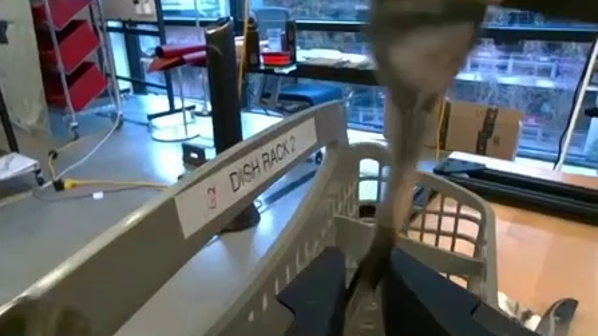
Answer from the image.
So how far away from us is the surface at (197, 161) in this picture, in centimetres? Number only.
300.5
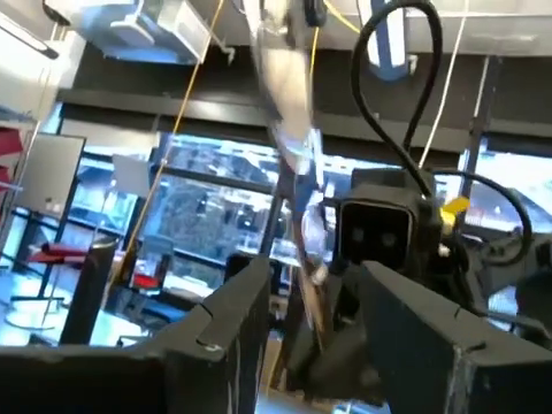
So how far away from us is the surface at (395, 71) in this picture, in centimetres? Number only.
228.5
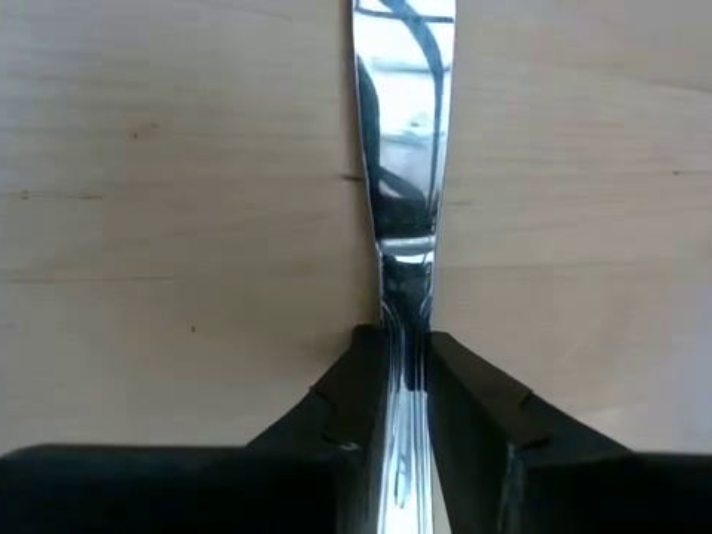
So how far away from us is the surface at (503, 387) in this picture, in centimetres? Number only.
7.6
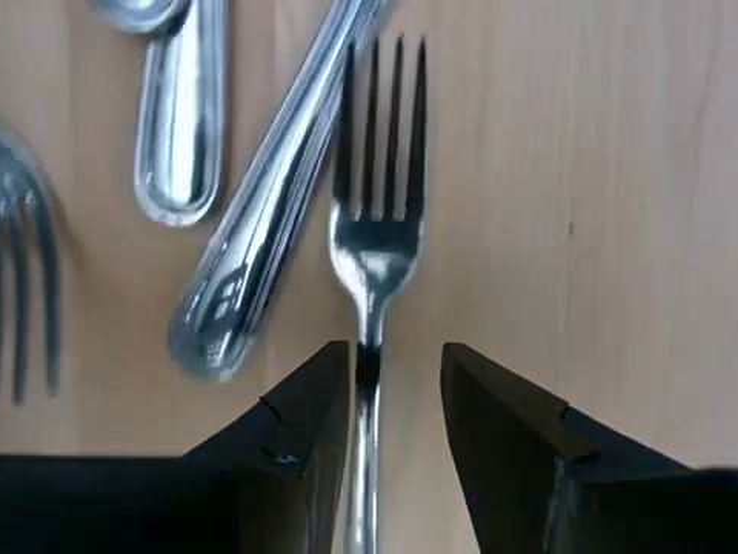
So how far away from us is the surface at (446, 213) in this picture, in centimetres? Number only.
11.2
